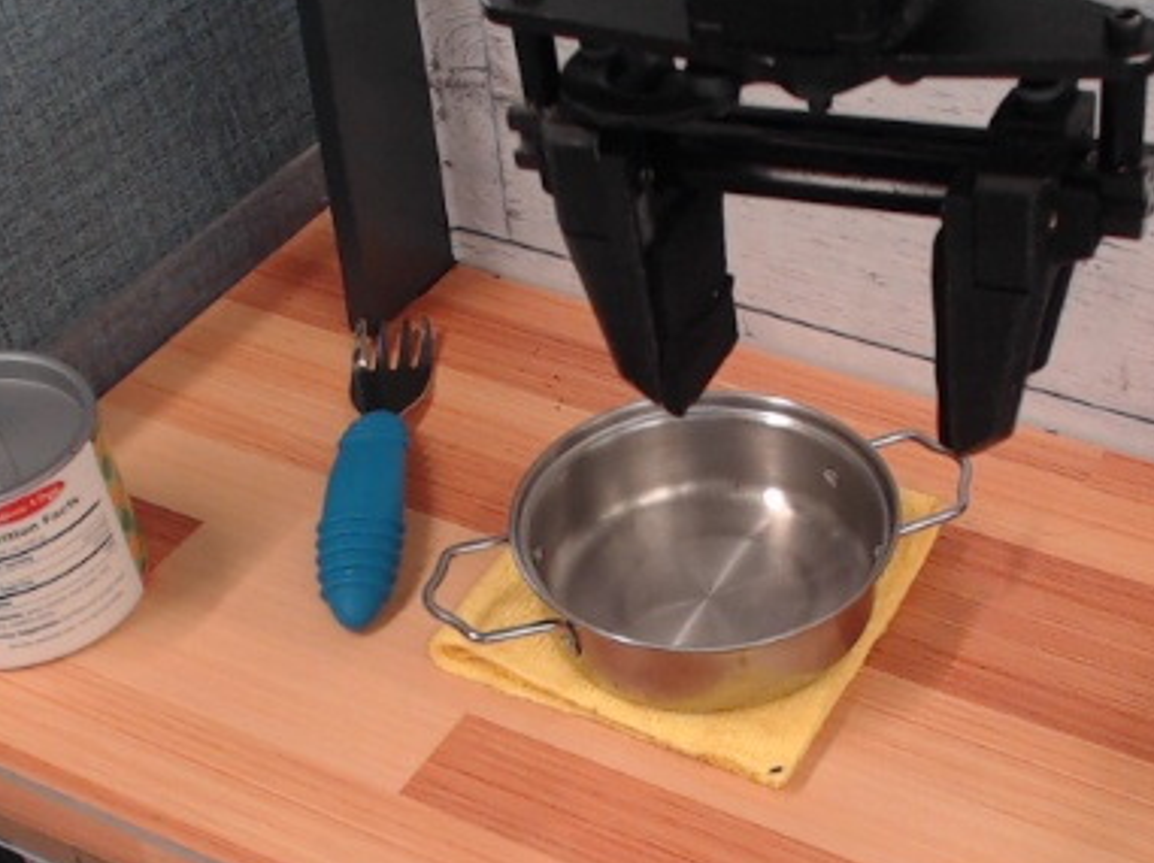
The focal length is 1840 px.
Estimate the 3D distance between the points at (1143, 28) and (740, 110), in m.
0.064
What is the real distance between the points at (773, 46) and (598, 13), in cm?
3.1
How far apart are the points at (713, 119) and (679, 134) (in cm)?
0.6
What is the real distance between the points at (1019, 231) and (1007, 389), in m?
0.029
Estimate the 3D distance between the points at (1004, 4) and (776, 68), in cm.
3.4
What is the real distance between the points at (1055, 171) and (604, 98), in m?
0.071
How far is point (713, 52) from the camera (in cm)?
25.9
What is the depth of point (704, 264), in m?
0.310
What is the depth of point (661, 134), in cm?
28.1
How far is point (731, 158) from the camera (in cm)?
27.9
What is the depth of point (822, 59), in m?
0.254
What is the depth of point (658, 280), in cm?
29.4
